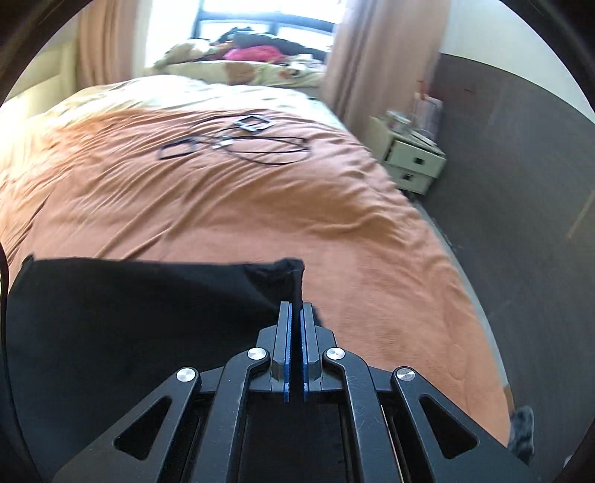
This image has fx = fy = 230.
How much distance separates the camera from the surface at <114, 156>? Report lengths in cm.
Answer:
Roughly 36.4cm.
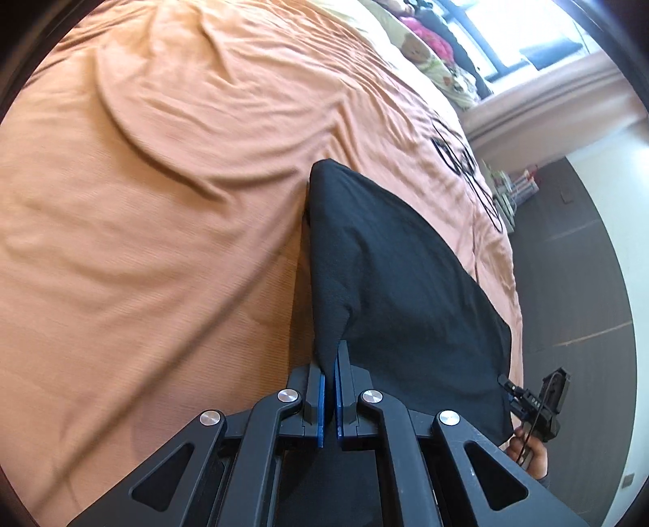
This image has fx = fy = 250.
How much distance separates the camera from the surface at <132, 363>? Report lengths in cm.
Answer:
Roughly 9.9cm.
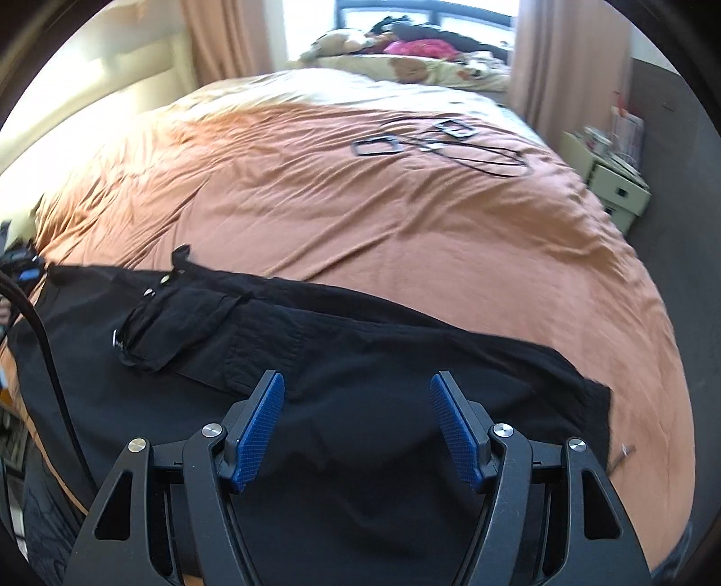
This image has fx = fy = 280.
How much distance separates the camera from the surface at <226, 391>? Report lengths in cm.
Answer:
Roughly 20.9cm.
